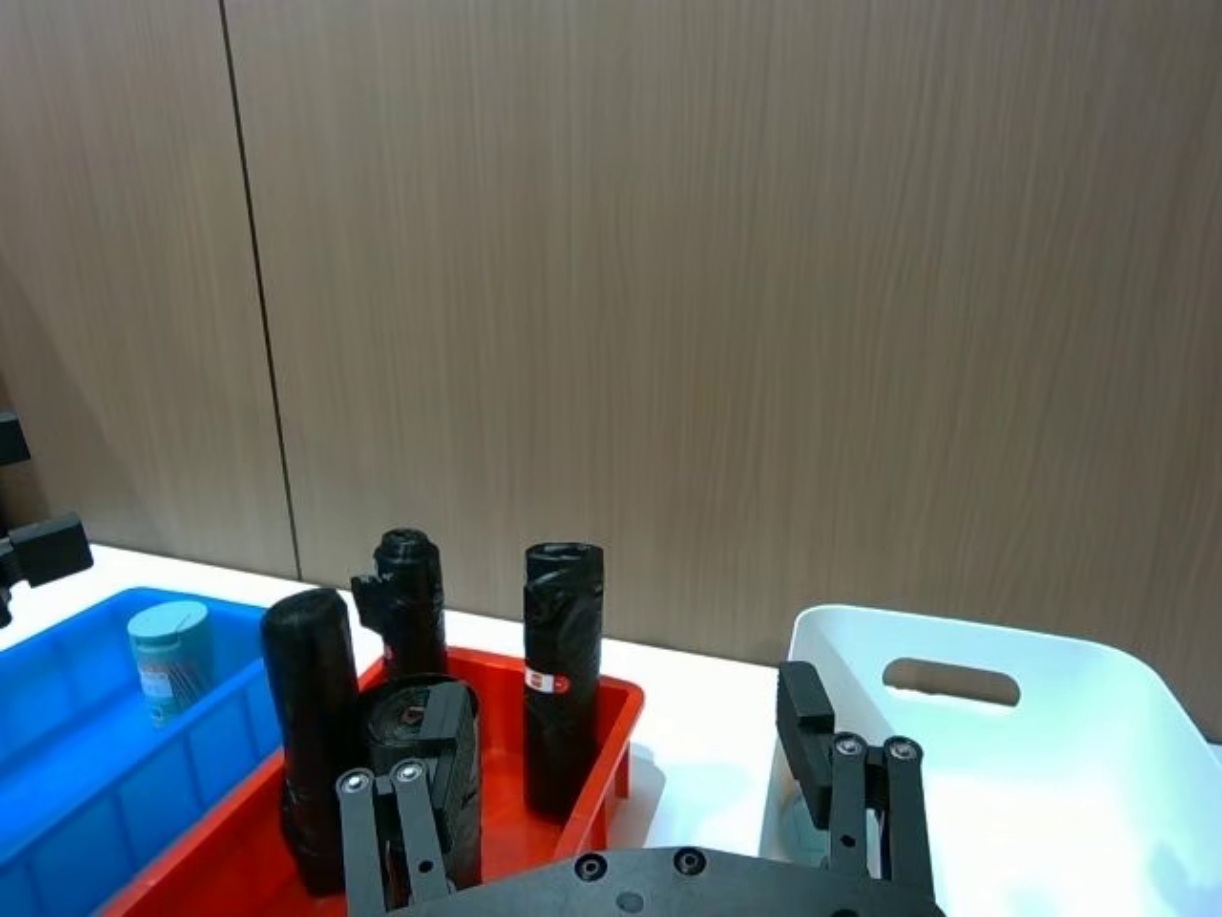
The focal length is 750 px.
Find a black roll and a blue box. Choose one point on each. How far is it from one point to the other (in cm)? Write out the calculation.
Black roll: pixel (562, 597), depth ~ 41.7 cm
Blue box: pixel (104, 784), depth ~ 38.3 cm
Difference across the image ~ 25.1 cm
Depth difference = 41.7 - 38.3 = 3.4 cm
Straight-line distance = sqrt(difference across the image**2 + depth difference**2) = sqrt(25.1**2 + 3.4**2) = 25.3 cm
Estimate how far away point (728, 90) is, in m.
0.500
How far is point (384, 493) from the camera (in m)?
0.686
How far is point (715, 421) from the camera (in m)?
0.570
